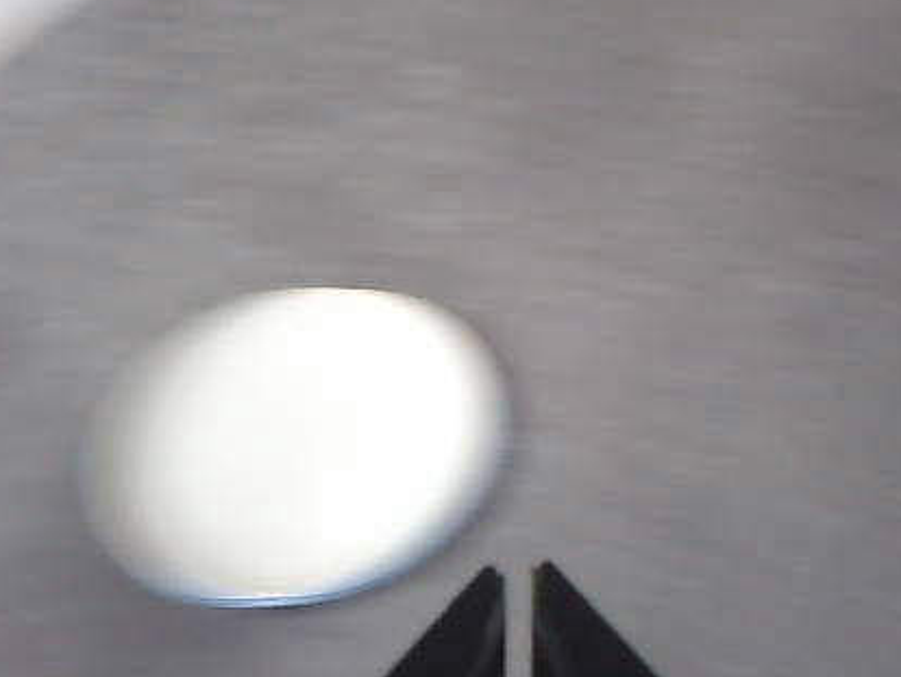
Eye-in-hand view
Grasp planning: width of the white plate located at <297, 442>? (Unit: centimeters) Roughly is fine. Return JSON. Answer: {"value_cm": 26}
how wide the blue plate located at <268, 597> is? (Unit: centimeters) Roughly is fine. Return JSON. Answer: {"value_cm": 26}
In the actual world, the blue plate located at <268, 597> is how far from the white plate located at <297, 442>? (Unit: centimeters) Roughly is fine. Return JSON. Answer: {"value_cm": 10}
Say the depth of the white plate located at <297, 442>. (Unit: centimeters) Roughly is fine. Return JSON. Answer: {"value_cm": 56}
